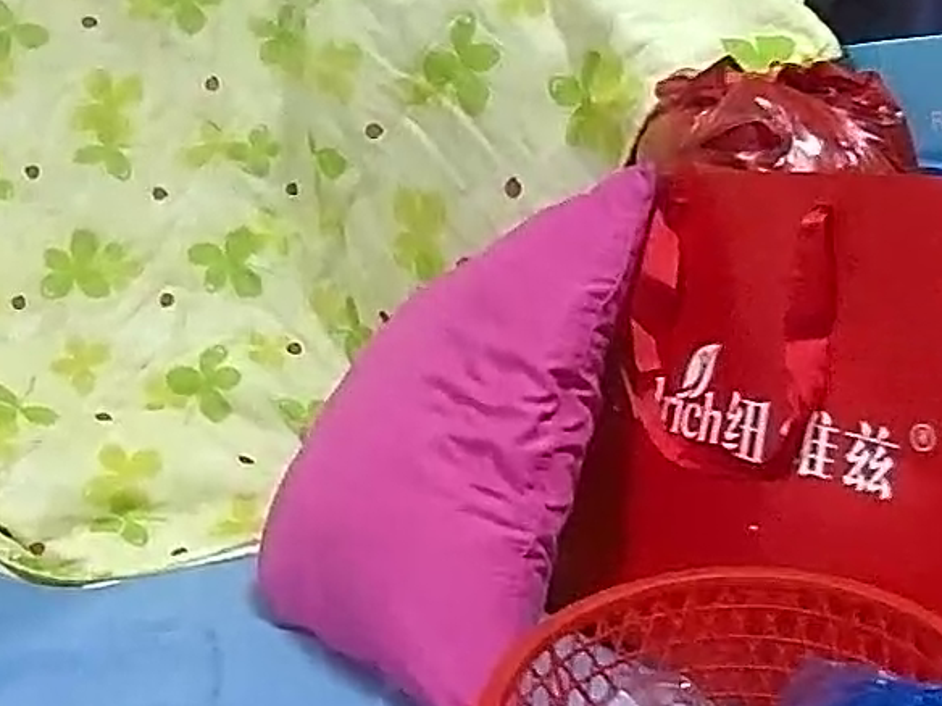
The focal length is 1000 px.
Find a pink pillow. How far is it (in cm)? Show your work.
Location: (415, 519)
Opposite edges: (350, 657), (628, 168)
Span in the image = sqrt((628 - 350)^2 + (657 - 168)^2) = 562 px
Physical span ≈ 38.7 cm
Distance from the camera = focal length * physical span / span in the image = 1000 * 38.7 / 562 = 68.9 cm
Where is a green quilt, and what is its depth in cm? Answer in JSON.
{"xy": [37, 316], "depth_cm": 125.1}
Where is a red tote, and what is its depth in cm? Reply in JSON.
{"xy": [818, 366], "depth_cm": 50.1}
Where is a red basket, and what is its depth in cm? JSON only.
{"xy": [737, 629], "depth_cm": 48.5}
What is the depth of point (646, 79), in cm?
77.1
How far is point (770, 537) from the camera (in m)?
0.545
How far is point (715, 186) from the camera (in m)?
0.569
